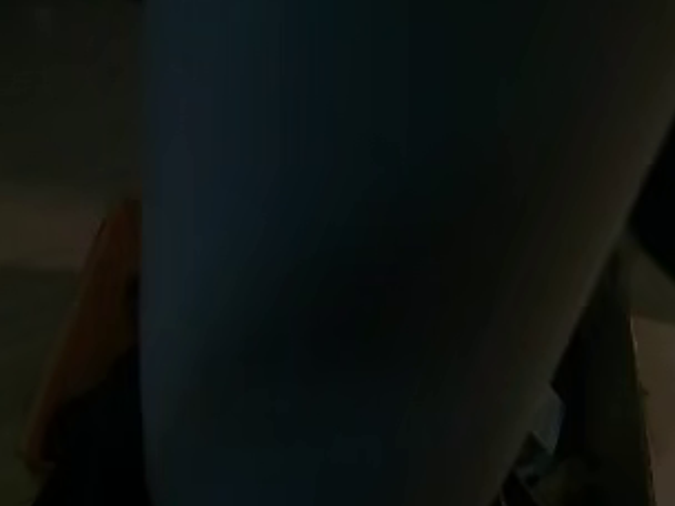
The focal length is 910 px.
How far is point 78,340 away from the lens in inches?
27.94

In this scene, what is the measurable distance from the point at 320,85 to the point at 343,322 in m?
0.015

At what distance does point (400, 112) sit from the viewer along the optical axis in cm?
4.9

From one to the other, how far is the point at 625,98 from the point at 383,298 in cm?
1.7

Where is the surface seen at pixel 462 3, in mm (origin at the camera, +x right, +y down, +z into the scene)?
(6, -13, 48)

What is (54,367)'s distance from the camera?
2.201 ft

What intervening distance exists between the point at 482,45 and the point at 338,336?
0.75 inches

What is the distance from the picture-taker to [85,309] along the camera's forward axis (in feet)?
2.361

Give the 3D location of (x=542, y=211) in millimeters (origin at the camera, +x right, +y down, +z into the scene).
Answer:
(11, -2, 53)

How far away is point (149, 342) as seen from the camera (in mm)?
60

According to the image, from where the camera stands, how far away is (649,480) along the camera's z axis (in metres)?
0.641

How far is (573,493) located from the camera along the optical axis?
74.2cm

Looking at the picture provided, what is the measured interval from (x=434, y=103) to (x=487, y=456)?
0.026 metres

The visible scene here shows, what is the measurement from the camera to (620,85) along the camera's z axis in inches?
2.00

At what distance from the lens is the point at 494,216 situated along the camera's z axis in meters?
0.052

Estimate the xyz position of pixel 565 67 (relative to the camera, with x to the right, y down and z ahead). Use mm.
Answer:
(12, -10, 50)
